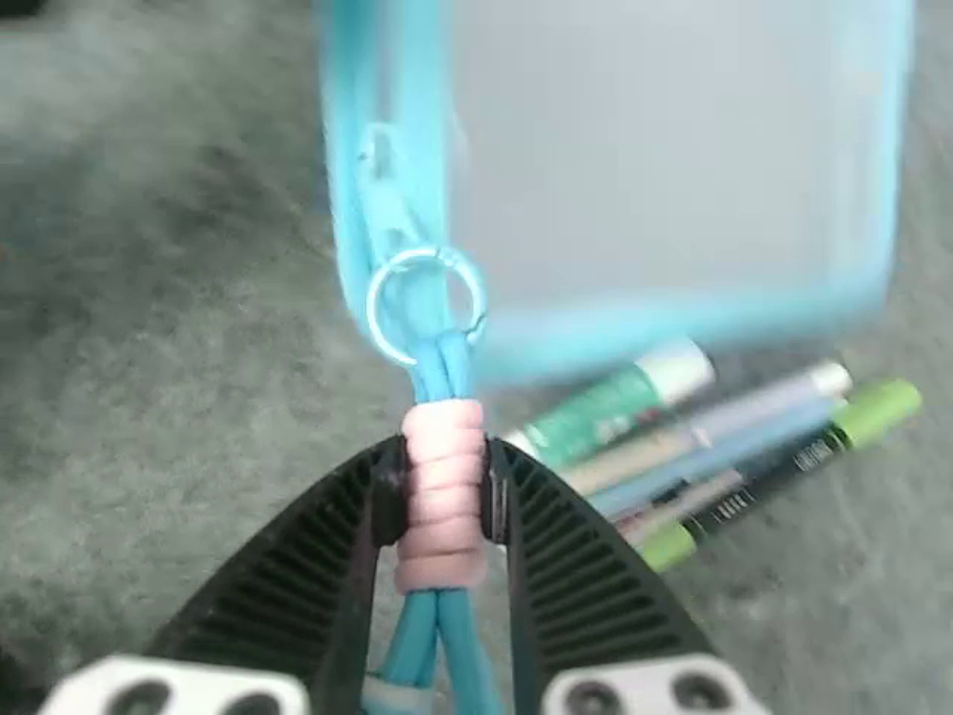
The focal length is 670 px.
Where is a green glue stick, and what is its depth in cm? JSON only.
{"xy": [666, 376], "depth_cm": 24.0}
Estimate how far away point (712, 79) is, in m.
0.258
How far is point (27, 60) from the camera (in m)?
0.221
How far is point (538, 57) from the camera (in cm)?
24.4
